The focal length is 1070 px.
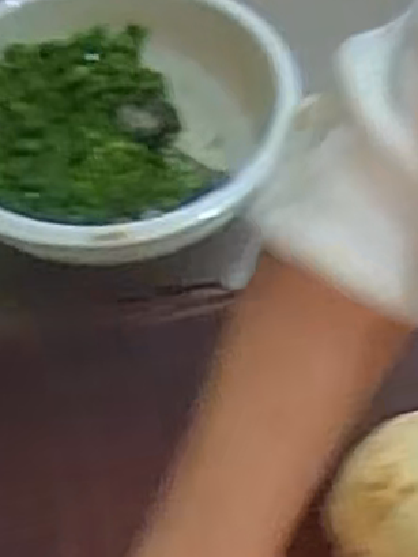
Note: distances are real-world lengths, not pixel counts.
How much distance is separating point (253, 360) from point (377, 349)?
0.150 feet

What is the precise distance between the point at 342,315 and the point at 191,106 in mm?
401

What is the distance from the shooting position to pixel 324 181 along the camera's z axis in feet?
1.211

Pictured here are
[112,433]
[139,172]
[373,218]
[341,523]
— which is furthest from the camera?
[139,172]

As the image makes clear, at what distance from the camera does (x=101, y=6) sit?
73.5 centimetres

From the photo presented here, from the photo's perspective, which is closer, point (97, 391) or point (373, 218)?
point (373, 218)

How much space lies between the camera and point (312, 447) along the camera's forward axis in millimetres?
399

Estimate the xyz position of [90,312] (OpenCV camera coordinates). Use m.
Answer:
(-0.071, 0.020, 0.660)

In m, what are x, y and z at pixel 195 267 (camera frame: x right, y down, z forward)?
(-0.008, -0.007, 0.668)

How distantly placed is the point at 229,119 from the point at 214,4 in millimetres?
80

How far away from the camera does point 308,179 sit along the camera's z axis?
0.373 meters

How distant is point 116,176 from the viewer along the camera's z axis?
70.9 centimetres

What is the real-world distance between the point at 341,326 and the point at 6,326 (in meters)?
0.325

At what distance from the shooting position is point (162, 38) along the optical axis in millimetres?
746

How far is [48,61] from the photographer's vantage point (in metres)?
0.751

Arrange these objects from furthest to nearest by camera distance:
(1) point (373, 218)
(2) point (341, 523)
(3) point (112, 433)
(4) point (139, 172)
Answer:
(4) point (139, 172) → (3) point (112, 433) → (2) point (341, 523) → (1) point (373, 218)

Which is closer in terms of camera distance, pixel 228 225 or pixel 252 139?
pixel 228 225

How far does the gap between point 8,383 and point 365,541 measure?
22.7 cm

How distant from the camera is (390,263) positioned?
36.8 centimetres

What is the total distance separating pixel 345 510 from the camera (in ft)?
1.807

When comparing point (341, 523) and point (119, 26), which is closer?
point (341, 523)

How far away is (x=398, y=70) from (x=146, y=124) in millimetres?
405

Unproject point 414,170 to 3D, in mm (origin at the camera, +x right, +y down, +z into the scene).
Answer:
(68, -36, 349)
